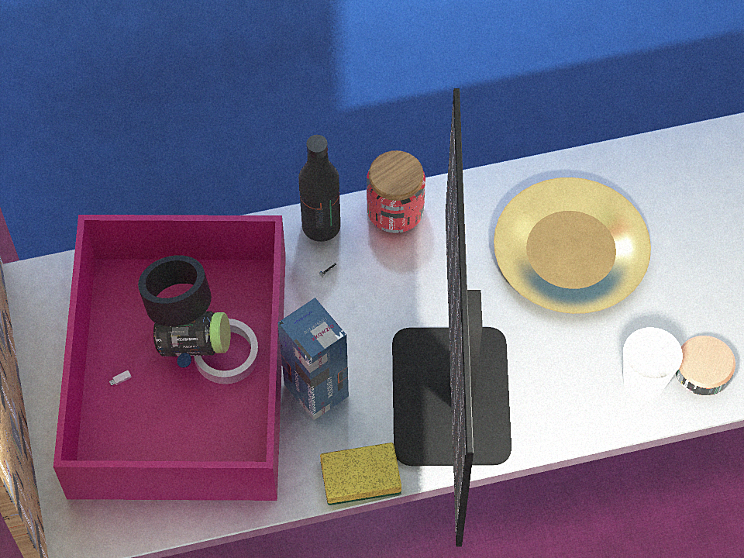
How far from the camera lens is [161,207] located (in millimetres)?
3224

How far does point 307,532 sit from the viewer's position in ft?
10.94

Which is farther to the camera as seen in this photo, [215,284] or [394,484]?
[215,284]

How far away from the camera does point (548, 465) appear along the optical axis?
254.5 centimetres

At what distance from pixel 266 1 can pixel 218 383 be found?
0.62 m

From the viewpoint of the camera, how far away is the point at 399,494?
2515mm

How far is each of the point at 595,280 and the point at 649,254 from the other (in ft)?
0.30

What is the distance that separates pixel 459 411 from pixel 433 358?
348mm

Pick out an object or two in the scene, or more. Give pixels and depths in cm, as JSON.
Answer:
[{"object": "bottle", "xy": [319, 192], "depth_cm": 259.0}]

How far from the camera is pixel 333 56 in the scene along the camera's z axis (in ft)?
9.65

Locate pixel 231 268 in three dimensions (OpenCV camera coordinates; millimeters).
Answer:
(-214, -16, 2689)

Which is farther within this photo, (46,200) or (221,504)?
(46,200)

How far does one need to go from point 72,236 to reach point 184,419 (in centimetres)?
77.9

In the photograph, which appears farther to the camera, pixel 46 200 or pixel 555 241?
pixel 46 200

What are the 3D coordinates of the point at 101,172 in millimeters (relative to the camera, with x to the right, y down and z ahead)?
(-471, -186, 3079)

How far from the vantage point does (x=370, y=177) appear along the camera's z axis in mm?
2642

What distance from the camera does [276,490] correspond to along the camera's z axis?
248.8 cm

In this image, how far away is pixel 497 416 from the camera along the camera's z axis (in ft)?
8.41
